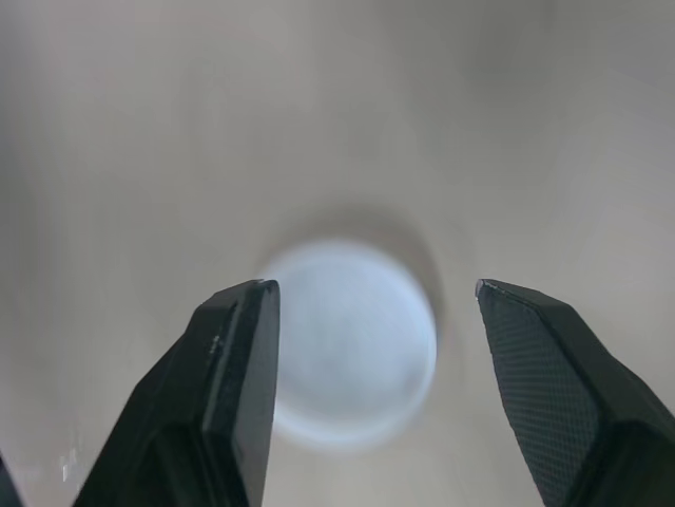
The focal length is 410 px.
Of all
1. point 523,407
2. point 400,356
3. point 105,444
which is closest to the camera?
point 105,444

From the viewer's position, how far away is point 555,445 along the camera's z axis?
69 millimetres

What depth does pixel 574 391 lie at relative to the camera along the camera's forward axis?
0.206 ft

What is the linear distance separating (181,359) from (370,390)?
3.02 inches

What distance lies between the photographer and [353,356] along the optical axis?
0.423ft

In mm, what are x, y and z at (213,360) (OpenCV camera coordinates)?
(-19, 16, 62)

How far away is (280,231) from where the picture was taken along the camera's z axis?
13.2cm

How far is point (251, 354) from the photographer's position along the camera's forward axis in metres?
0.069

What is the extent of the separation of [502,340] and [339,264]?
57 mm

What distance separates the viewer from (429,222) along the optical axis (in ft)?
0.430

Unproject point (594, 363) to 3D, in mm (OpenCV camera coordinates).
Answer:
(39, 17, 64)

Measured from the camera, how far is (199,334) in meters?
0.067

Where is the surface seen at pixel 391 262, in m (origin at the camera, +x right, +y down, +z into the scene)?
(0.016, 0.003, 0.131)

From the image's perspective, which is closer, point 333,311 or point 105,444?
point 105,444

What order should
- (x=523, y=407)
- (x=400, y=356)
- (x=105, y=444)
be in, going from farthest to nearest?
(x=400, y=356)
(x=523, y=407)
(x=105, y=444)

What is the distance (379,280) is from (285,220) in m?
0.035

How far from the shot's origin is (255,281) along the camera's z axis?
3.57 inches

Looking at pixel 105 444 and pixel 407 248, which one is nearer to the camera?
pixel 105 444

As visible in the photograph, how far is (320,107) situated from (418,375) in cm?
9.0

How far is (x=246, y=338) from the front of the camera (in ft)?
0.231

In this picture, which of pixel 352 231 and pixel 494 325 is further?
pixel 352 231

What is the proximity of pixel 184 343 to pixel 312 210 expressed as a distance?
0.074 meters

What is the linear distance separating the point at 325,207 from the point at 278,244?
0.062 ft
